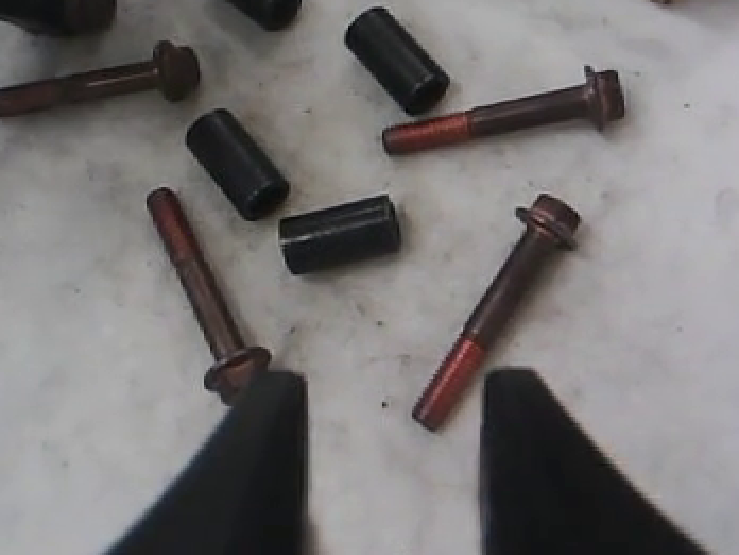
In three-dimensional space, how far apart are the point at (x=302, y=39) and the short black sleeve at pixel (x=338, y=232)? 77 mm
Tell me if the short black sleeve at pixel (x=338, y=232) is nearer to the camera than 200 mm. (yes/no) no
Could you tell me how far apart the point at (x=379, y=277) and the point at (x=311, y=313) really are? 23 mm
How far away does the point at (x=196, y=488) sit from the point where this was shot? 92 mm
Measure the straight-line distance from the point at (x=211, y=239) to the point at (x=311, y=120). 50 mm
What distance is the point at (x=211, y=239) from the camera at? 333 mm
